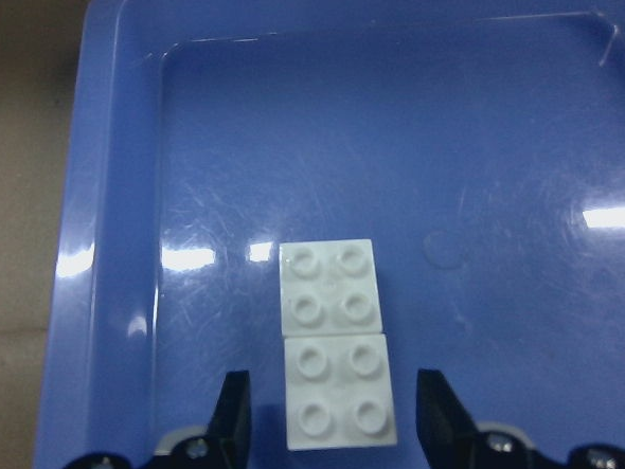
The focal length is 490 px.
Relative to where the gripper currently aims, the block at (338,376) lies zero centimetres to the right and one centimetre up.
